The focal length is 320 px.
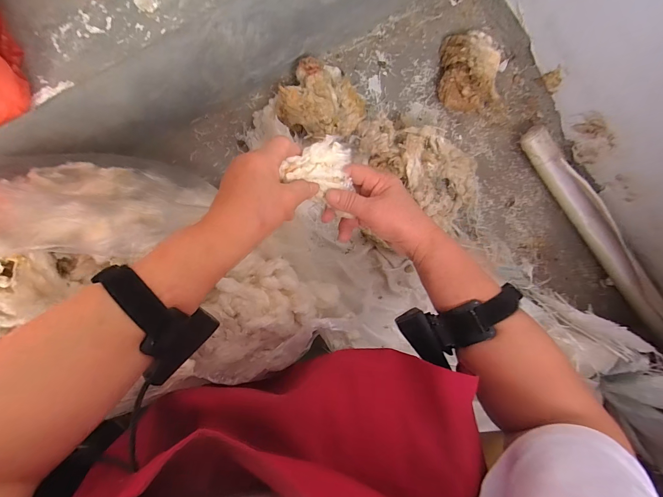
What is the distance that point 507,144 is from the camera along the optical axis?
1.984ft

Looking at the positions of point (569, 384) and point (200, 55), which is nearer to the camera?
point (569, 384)

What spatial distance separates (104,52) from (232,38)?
148 millimetres

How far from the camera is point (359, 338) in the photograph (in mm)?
566

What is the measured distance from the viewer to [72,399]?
0.629 feet

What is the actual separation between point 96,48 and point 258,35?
19.3cm

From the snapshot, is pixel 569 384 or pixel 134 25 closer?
pixel 569 384

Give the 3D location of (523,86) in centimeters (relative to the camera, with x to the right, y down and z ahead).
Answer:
(36.2, -30.6, 60.9)

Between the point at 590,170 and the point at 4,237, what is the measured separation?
818mm

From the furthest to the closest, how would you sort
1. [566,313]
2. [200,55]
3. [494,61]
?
[494,61], [566,313], [200,55]

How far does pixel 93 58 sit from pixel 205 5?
13.3cm

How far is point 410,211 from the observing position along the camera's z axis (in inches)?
12.28

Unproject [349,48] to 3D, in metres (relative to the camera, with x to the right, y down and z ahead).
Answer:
(0.032, -0.357, 0.577)

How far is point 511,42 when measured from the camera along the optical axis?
1.943 ft

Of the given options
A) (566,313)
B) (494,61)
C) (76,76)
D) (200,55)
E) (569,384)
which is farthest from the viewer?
(494,61)

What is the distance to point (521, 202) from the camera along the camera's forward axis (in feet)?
1.989

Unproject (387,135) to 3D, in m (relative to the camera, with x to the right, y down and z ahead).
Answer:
(0.086, -0.174, 0.500)

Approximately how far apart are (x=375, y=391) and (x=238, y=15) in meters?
0.437

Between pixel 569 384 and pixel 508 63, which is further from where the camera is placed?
pixel 508 63

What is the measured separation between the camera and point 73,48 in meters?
0.344

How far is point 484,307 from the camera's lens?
292 millimetres

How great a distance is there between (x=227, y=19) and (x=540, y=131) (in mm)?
519

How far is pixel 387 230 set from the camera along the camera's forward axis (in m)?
0.316
